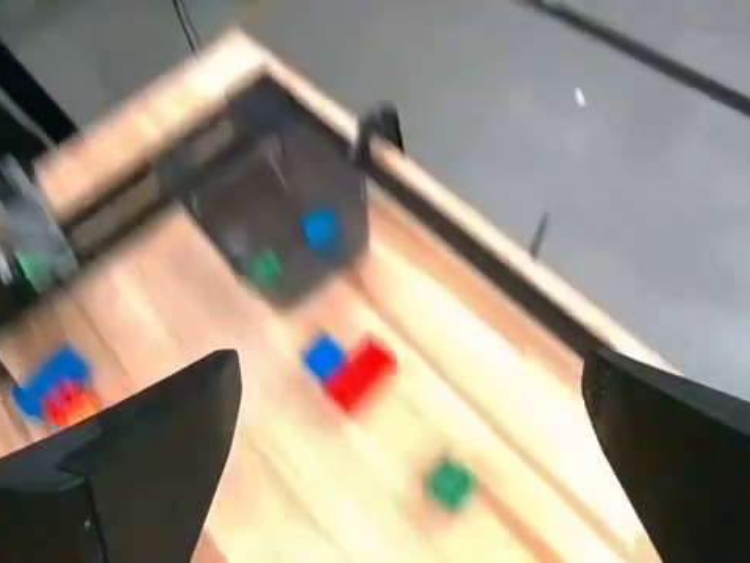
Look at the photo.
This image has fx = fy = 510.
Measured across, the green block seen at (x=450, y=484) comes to 1.3 inches.
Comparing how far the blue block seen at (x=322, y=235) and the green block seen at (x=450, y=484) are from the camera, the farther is the blue block.
